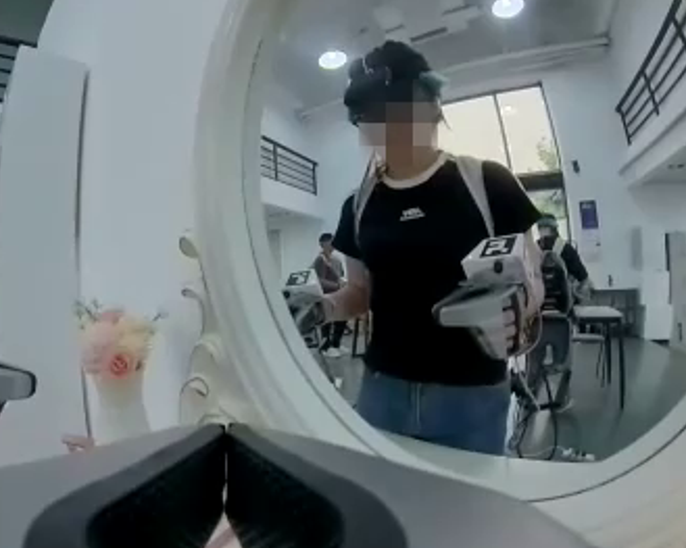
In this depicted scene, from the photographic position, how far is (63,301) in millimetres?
685

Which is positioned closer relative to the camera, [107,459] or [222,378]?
[107,459]

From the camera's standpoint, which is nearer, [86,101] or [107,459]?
[107,459]

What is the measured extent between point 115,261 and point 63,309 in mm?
393

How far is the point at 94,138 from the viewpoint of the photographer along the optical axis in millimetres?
655

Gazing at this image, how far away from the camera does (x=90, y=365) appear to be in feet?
0.989

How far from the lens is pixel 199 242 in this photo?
313mm

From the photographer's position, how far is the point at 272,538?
0.071 metres

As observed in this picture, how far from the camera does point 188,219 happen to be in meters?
0.371

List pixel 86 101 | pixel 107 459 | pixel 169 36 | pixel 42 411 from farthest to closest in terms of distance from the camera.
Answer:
pixel 86 101, pixel 42 411, pixel 169 36, pixel 107 459

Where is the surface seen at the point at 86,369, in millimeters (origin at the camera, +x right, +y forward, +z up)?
(-322, 305, -131)

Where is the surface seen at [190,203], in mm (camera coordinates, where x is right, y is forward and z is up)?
(-193, 368, 95)

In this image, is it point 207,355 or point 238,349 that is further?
point 207,355

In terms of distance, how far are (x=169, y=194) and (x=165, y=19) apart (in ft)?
1.229

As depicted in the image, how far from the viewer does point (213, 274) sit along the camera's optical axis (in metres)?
0.303

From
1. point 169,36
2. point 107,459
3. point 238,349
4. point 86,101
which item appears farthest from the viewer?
point 86,101

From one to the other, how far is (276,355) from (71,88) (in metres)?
1.149

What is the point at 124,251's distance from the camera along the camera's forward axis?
20.40 inches

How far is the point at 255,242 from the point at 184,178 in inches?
6.50

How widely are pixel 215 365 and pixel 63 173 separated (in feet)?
2.966

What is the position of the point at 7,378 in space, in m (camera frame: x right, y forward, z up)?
(-0.268, 0.154, -0.092)

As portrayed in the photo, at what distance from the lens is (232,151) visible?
31.3 cm

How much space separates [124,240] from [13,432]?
72.0 cm
